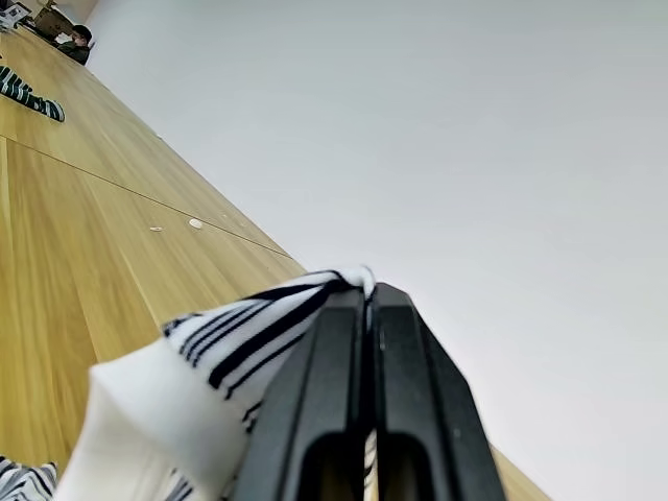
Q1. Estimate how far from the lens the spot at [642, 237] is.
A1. 18.8 inches

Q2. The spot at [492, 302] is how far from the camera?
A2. 21.9 inches

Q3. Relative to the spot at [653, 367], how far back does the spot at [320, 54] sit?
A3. 15.8 inches

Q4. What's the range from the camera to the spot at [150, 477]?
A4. 3.9 inches

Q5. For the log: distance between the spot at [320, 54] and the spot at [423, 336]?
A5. 38.5 inches

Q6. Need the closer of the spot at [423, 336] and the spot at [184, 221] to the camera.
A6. the spot at [423, 336]

